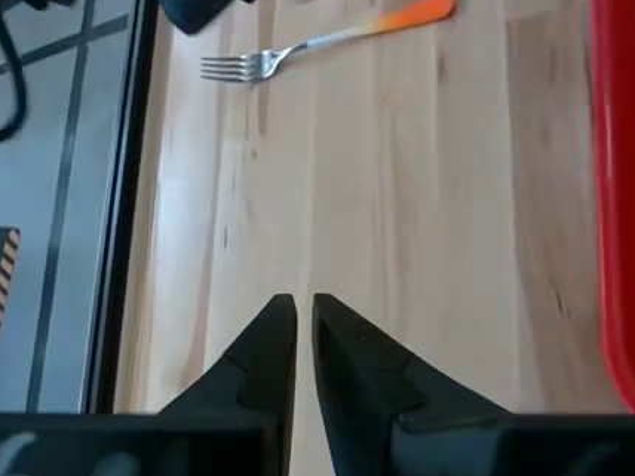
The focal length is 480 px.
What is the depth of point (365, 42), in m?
0.36
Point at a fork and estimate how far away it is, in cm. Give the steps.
Location: (319, 37)
Edges: (203, 78), (454, 6)
Size in pixels = √((454 − 203)² + (78 − 6)²) = 261 px
Physical size ≈ 21.7 cm
Distance = focal length × physical size / size in pixels = 480 × 21.7 / 261 = 39.9 cm
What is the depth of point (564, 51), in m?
0.29
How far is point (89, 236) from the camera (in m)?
1.87
